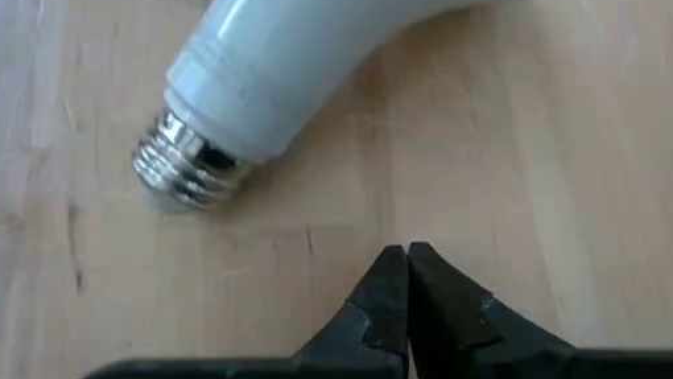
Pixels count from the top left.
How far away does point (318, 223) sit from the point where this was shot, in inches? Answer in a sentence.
Seen from the camera, point (318, 223) lies at a depth of 4.5 inches.

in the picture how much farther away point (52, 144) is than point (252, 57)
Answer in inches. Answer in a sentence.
Measured from the camera, point (52, 144) sits behind point (252, 57) by 1.4 inches.

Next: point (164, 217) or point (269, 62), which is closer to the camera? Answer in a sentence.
Comparing how far point (164, 217) and point (269, 62) are from the camera, the nearer is point (269, 62).

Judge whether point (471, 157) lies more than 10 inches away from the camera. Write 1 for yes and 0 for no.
0

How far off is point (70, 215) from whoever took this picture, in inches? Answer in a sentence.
In this image, the depth of point (70, 215) is roughly 4.6 inches.

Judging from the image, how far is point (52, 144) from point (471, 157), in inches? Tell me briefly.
Straight-line distance, point (52, 144) to point (471, 157): 4.6 inches.

